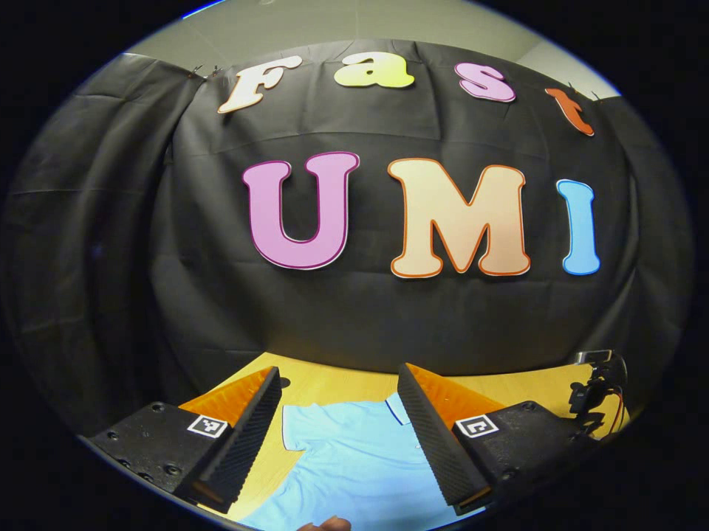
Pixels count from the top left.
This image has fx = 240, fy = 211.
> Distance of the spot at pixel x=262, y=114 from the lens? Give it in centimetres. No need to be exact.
Close to 52 centimetres.
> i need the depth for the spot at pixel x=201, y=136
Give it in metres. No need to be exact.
The depth is 0.56 metres.
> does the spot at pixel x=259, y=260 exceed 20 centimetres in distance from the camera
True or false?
True
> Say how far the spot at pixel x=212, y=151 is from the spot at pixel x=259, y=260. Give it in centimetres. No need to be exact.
I'd say 44 centimetres.
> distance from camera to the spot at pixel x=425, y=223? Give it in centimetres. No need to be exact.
The camera is 47 centimetres from the spot at pixel x=425, y=223.
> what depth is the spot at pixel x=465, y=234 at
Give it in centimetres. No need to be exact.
It's about 45 centimetres away.
